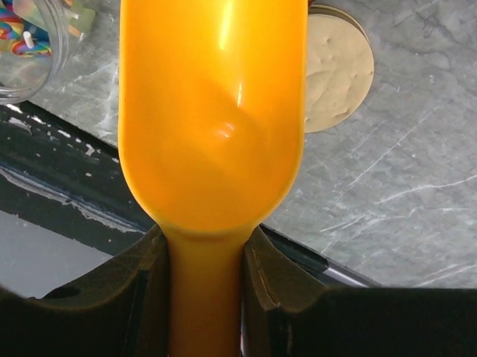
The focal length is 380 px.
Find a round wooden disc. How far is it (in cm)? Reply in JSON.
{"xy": [340, 62], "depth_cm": 23.3}
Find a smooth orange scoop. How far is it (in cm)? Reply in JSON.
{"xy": [212, 45], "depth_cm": 10.4}
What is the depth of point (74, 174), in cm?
31.3
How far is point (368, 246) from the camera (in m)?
0.362
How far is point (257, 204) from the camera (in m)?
0.111
